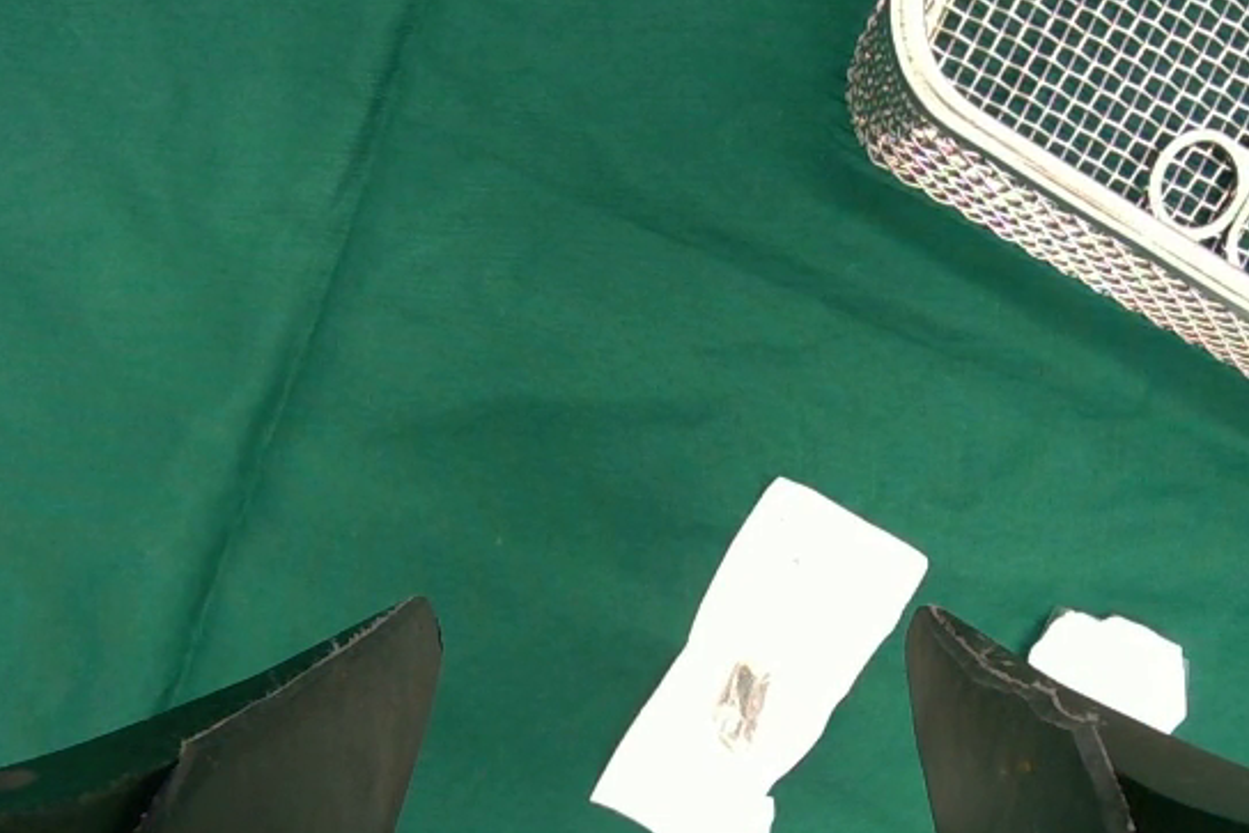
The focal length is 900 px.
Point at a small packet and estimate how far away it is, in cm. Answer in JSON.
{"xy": [761, 664], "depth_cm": 26.0}
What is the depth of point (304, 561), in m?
0.25
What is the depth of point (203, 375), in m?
0.24
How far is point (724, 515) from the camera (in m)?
0.25
